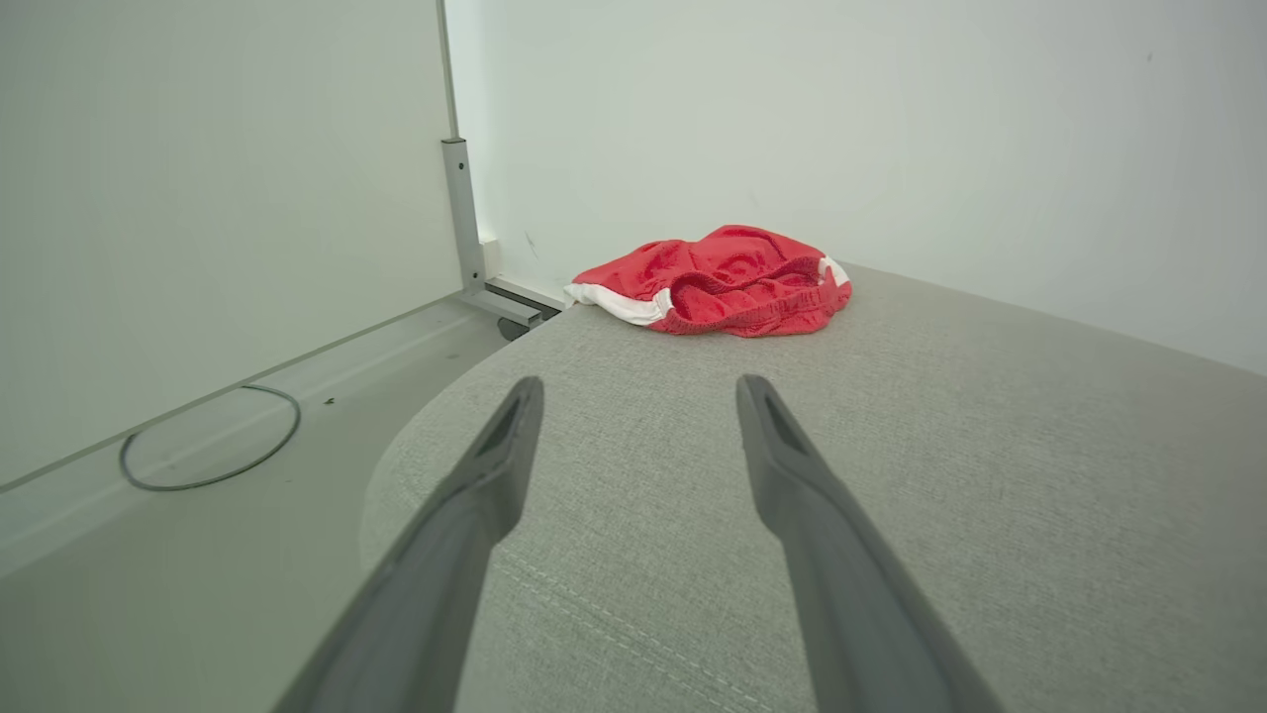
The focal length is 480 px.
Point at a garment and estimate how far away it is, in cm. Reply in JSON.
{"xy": [717, 283], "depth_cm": 39.7}
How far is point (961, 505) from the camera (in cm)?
24.0
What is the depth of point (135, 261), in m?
0.571
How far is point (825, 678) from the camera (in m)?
0.063
